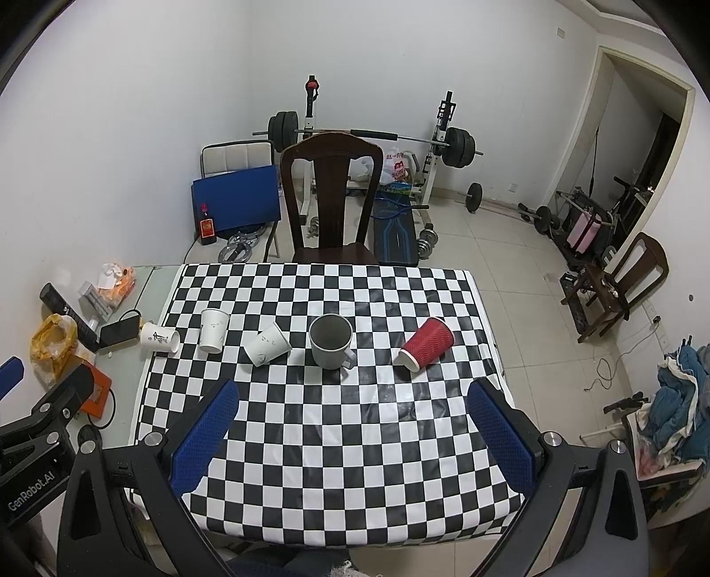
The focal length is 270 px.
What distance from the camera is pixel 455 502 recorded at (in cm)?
38.5

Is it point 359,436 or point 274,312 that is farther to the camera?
point 274,312

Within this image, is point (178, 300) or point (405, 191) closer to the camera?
point (178, 300)

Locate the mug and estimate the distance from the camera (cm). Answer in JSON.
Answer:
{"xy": [331, 341], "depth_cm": 54.8}

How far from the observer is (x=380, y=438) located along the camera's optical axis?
46.5 cm

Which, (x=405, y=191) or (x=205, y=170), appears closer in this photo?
(x=205, y=170)

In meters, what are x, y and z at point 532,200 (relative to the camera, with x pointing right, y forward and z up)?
(1.870, 2.266, 1.049)

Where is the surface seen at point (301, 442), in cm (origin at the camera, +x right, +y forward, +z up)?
(-9.4, 45.0, -25.8)

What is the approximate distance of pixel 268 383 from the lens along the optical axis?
20.22 inches

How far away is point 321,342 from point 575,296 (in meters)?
2.20

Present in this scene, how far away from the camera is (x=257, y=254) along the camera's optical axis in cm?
112.5

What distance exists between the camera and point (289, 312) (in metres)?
0.62

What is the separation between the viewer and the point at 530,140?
175.7 centimetres

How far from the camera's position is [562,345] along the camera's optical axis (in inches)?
56.26

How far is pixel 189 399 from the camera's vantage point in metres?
0.47

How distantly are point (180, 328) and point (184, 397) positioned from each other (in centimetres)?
18.1

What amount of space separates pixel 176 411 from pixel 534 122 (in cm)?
289.1

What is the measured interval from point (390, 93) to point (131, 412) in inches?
88.75
